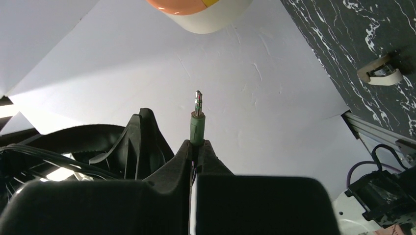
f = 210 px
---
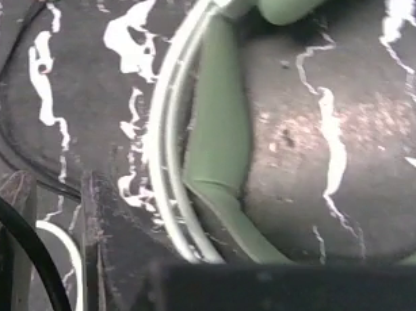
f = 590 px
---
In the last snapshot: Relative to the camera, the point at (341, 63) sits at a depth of 28 centimetres.
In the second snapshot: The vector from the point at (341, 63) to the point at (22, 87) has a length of 16 centimetres.
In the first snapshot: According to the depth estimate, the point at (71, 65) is 73 centimetres from the camera.
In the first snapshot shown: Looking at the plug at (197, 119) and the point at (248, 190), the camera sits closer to the point at (248, 190).
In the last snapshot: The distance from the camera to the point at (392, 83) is 28 centimetres.
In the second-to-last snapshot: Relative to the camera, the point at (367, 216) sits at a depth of 36 centimetres.
